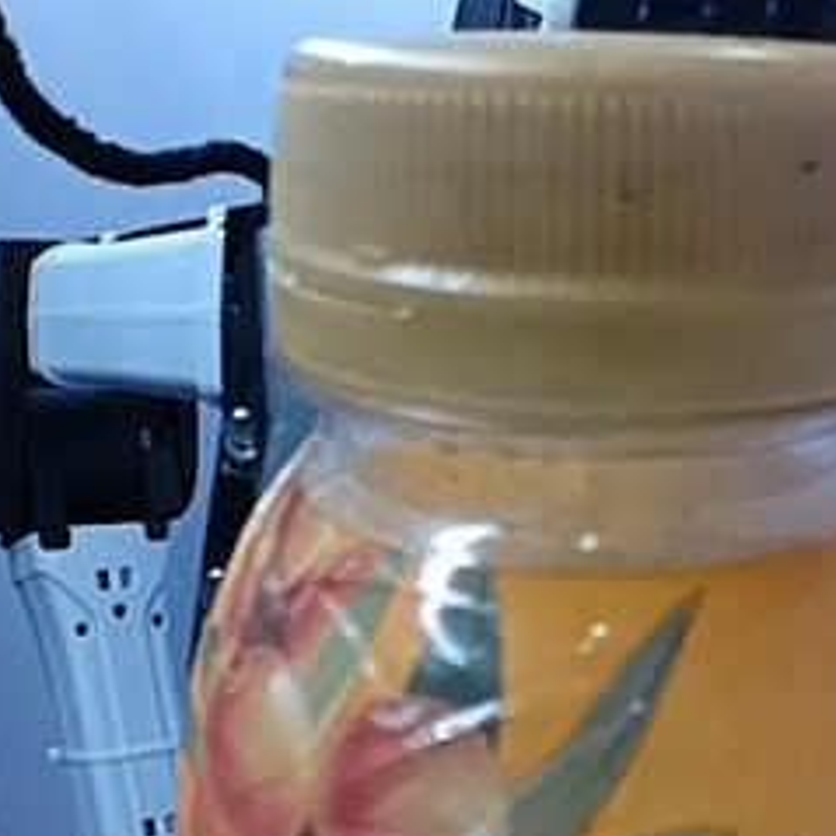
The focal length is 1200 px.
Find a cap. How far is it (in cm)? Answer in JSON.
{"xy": [533, 229], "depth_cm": 5.9}
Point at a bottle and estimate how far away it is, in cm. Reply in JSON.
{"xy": [592, 788], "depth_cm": 5.9}
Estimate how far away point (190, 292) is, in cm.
35.4
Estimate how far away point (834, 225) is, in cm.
6.1
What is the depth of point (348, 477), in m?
0.068
